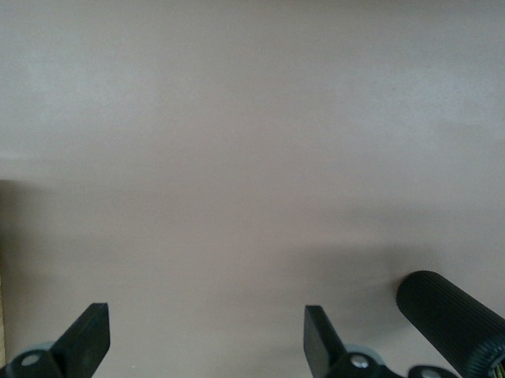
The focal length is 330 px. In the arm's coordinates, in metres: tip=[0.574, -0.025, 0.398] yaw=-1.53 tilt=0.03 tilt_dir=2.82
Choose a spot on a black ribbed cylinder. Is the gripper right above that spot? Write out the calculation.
Black ribbed cylinder: at (458, 325)
Going straight down, the gripper lands at: (225, 192)
Error right in the image ≈ 0.311 m
Error up in the image ≈ -0.164 m
Image right, in the arm's axes = (cos(yaw), sin(yaw)) = (cos(-1.53), sin(-1.53)) = (0.041, -0.999)
Image up, in the arm's axes = (-sin(yaw), cos(yaw)) = (0.999, 0.041)
Move = error right * image right + error up * image up = 0.311 * (0.041, -0.999) + (-0.164) * (0.999, 0.041) = (-0.151, -0.317) m
New position = tip + move = (0.574, -0.025) + (-0.151, -0.317) = (0.423, -0.342) m
Distance to move = sqrt((-0.151)^2 + (-0.317)^2) = 0.351 m
Lined up (within 0.02 m)? 0.351 >= 0.02, so no
